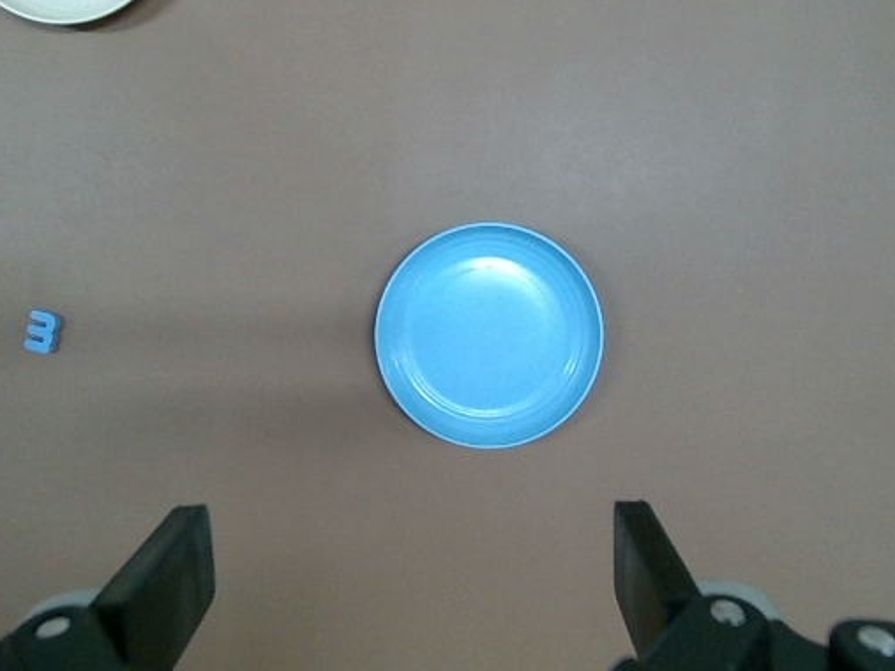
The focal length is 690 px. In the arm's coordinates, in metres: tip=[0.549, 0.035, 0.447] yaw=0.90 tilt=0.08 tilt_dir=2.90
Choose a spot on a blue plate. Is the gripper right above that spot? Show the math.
Blue plate: pixel (488, 336)
Going straight down, the gripper lands at: (459, 308)
Gap right in the image ≈ 0.025 m
Gap up in the image ≈ -0.025 m
Image right, in the arm's axes = (cos(yaw), sin(yaw)) = (cos(0.90), sin(0.90)) = (0.622, 0.783)
Image up, in the arm's axes = (-sin(yaw), cos(yaw)) = (-0.783, 0.622)
Move = gap right * image right + gap up * image up = 0.025 * (0.622, 0.783) + (-0.025) * (-0.783, 0.622) = (0.035, 0.004) m
New position = tip + move = (0.549, 0.035) + (0.035, 0.004) = (0.584, 0.039) m
Length of the move = sqrt(0.035^2 + 0.004^2) = 0.035 m
Lined up (within 0.02 m)? 0.035 >= 0.02, so no
